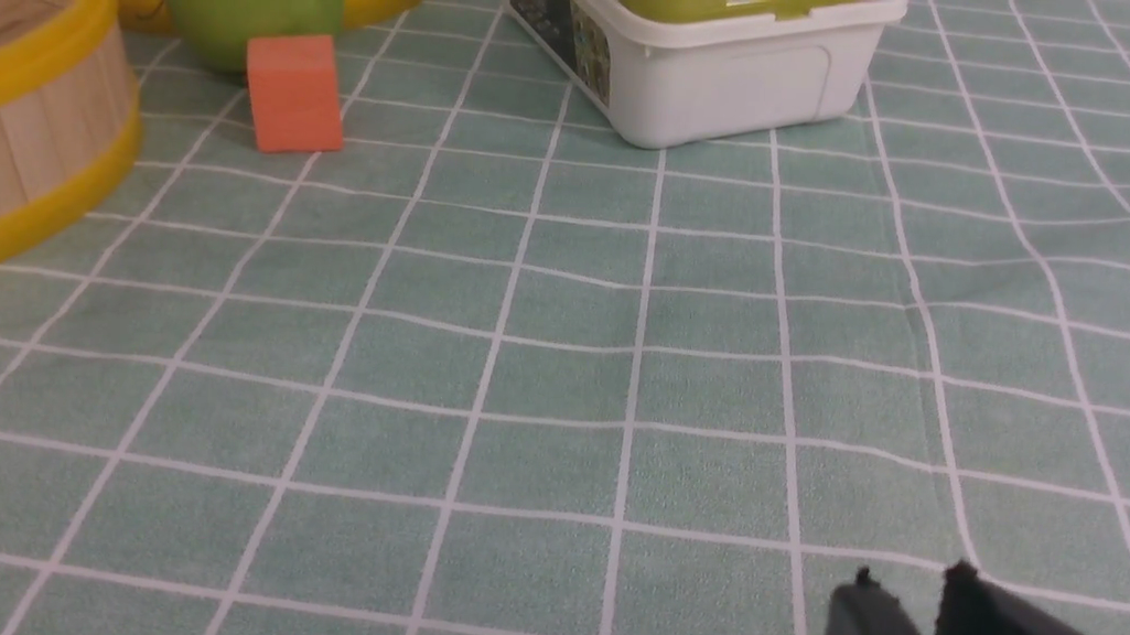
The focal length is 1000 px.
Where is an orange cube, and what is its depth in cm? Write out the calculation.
Pixel: (291, 67)
Edges: (250, 97), (338, 91)
Size in the image = √((338 − 250)² + (97 − 91)²) = 88 px
Real size ≈ 3.5 cm
Distance from the camera = focal length × real size ÷ size in the image = 1000 × 3.5 ÷ 88 = 39.8 cm
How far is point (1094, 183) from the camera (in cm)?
43.2
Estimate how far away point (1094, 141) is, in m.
0.461
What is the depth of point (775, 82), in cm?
42.8
